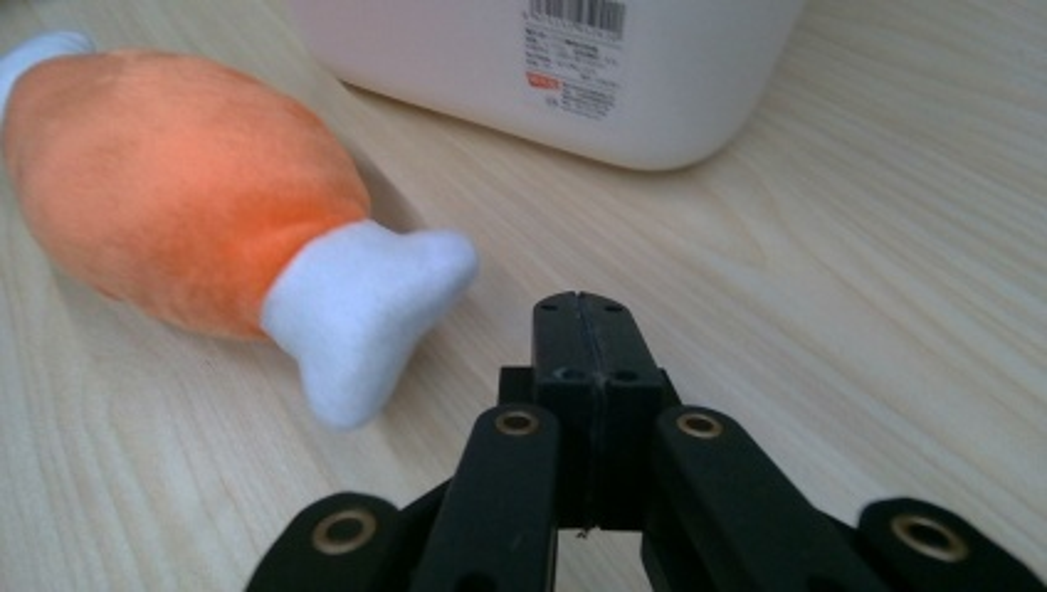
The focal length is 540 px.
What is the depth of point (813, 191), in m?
0.174
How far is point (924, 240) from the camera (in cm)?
16.3
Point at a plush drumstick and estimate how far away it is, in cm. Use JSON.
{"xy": [186, 205], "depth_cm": 11.9}
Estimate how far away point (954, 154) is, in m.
0.179
